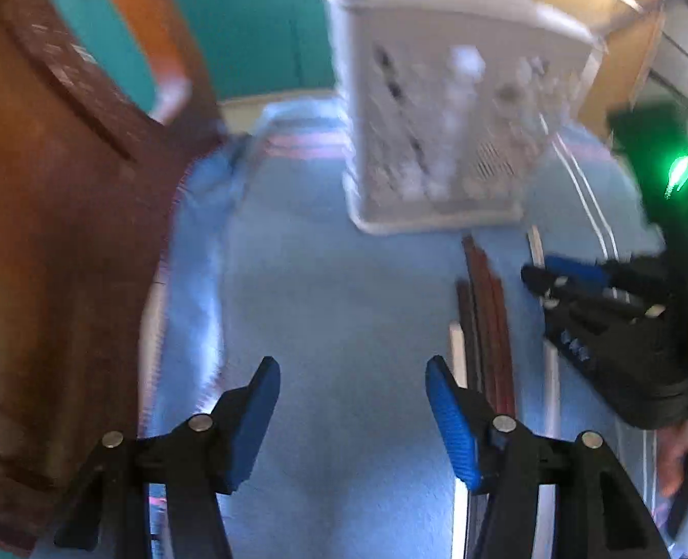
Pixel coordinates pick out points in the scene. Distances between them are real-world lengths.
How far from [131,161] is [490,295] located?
223 mm

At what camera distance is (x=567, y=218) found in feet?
0.703

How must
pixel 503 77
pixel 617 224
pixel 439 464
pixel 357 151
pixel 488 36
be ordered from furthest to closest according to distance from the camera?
pixel 617 224 → pixel 357 151 → pixel 439 464 → pixel 503 77 → pixel 488 36

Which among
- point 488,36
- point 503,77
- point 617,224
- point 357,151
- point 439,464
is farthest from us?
point 617,224

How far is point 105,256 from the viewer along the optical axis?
0.344 ft

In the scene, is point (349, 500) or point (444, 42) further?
point (349, 500)

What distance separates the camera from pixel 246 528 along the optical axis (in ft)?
0.386

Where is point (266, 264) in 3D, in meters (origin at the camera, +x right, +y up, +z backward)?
(-0.049, 0.009, -0.196)

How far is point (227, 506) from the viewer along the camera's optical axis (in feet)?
0.402

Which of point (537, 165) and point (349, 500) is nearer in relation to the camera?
point (349, 500)

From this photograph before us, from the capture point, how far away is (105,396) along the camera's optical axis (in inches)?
3.50

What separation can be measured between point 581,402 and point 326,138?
0.284 m

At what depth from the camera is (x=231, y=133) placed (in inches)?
9.86

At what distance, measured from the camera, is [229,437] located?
7.1 centimetres

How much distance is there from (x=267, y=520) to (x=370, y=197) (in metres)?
0.200

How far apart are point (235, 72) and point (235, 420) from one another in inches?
51.88

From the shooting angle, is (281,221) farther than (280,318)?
Yes

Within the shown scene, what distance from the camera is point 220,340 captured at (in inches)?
6.61

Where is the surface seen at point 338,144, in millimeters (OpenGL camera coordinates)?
(-5, 117, -256)

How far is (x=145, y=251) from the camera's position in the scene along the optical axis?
0.130 metres

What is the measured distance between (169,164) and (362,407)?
176 mm

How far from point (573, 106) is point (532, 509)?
0.651 feet

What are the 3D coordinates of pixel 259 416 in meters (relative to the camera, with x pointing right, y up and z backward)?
(-0.027, -0.043, -0.090)
